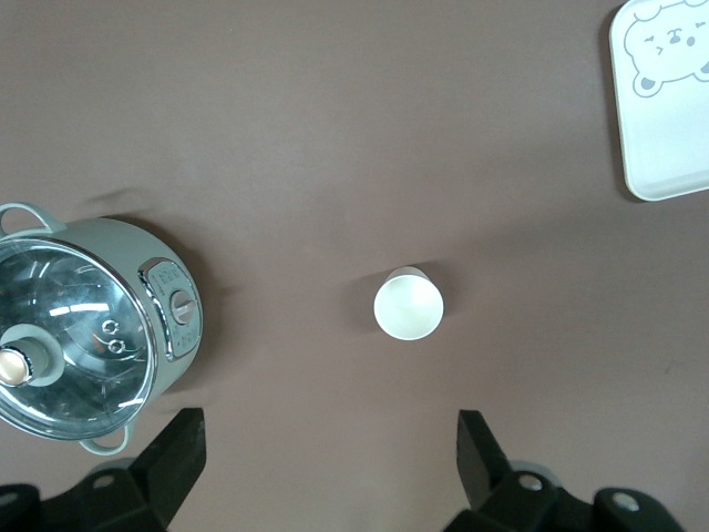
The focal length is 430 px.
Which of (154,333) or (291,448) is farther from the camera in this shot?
(291,448)

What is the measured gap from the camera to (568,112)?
49.5 cm

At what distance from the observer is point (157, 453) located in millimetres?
121

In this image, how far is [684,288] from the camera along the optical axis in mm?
532

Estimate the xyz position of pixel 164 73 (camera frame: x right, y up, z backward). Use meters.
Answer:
(-0.237, 0.241, -0.521)

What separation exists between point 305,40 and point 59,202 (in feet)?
1.280

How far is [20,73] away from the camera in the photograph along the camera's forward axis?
0.535 metres

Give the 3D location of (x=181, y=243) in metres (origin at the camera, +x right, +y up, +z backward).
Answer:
(-0.236, 0.037, -0.572)

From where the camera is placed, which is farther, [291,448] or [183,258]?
[291,448]

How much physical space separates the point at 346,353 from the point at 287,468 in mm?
212

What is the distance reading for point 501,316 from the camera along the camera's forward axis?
560 millimetres

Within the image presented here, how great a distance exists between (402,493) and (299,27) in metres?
0.647

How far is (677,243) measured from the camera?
0.520 m

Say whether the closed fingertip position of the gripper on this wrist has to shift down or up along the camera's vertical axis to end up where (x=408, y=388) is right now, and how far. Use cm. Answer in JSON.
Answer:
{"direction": "down", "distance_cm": 10.1}

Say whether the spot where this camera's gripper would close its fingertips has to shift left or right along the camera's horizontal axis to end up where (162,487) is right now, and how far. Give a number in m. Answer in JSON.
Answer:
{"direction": "left", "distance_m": 0.045}

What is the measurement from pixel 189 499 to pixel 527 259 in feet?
2.045

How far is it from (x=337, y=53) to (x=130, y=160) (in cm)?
29.6

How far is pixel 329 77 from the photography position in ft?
1.662

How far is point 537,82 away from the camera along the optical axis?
49.0 centimetres

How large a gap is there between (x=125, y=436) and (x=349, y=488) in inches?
12.73

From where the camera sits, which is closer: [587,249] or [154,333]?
[154,333]

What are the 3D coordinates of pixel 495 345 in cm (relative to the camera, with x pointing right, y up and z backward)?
(18.3, -9.9, -57.0)

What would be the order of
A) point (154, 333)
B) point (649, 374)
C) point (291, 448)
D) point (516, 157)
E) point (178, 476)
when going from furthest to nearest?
point (291, 448)
point (649, 374)
point (516, 157)
point (154, 333)
point (178, 476)

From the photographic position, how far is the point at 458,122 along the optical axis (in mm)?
507

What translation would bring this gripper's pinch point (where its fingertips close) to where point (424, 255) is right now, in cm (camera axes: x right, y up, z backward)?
(9.6, 8.2, -38.5)

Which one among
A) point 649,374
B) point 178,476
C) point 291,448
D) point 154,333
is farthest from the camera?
point 291,448

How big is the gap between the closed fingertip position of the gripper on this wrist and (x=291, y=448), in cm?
51.9
